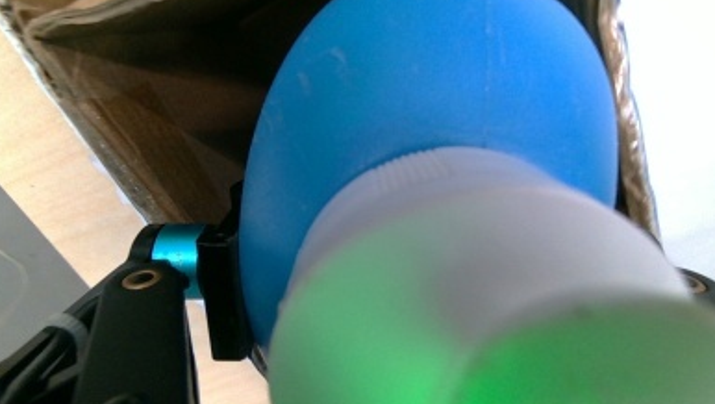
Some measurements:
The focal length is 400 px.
distance from camera to the blue bottle at column 439, row 91, in inches? Digits only. Answer: 3.2
Depth of the spot at column 688, row 117 minus depth of the spot at column 458, row 110, in inches? Digits only. Answer: 6.4
What depth does the camera see the spot at column 123, row 373 at, in inches? Digits only. Answer: 2.5
Find the distance between the spot at column 684, row 239 and the camera. Give it in inches. Digits only. Answer: 11.1
